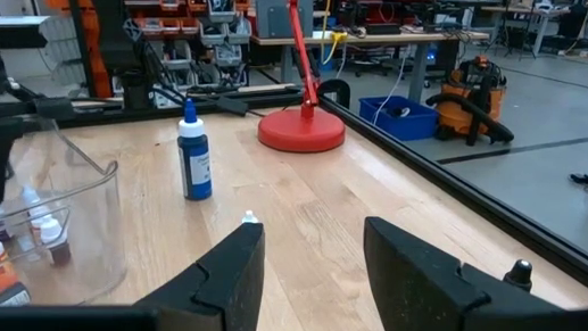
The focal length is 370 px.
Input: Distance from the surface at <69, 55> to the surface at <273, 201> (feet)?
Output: 8.4 ft
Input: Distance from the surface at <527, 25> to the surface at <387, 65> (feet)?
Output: 8.0 ft
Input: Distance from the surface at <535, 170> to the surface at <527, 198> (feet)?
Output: 1.4 ft
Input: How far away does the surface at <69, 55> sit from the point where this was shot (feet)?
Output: 7.8 ft
